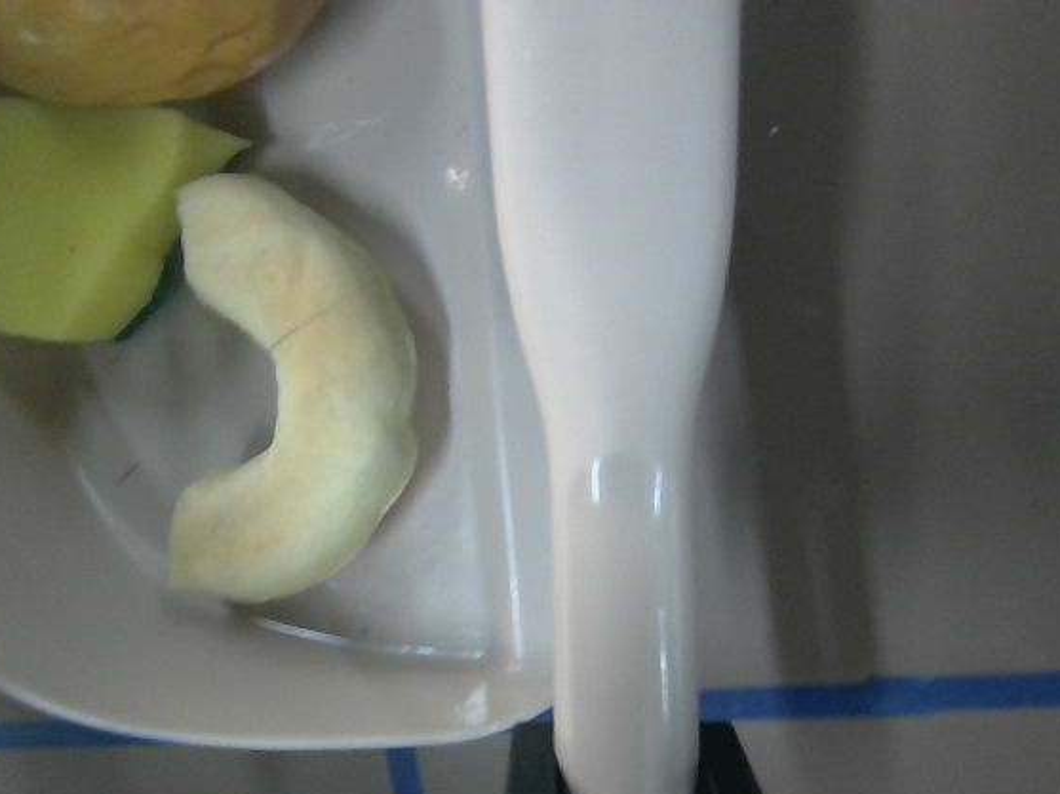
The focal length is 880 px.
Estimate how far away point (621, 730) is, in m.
0.142
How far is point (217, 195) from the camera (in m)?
0.218
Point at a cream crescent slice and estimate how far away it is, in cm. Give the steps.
Pixel: (263, 528)
Opposite edges: (290, 592), (299, 204)
Apparent size = sqrt((299 - 290)**2 + (592 - 204)**2) = 388 px
Physical size ~ 10.0 cm
Distance from the camera = focal length * physical size / apparent size = 880 * 10.0 / 388 = 22.7 cm
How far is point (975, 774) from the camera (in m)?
0.238
